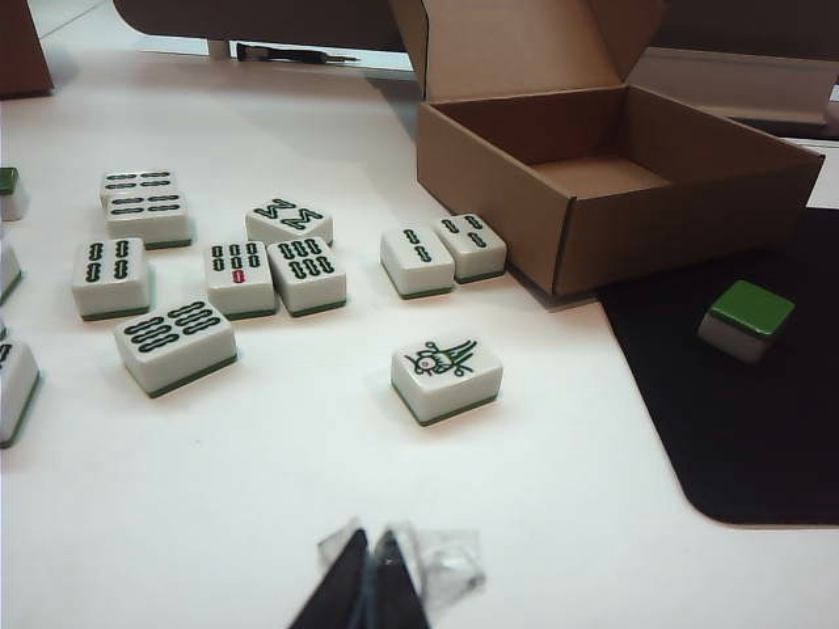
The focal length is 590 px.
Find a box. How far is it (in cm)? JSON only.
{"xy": [683, 195], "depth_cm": 33.1}
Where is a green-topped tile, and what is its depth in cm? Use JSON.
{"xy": [747, 307], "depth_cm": 31.7}
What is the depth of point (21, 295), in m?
0.315
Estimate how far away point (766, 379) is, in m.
0.307
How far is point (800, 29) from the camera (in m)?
0.662
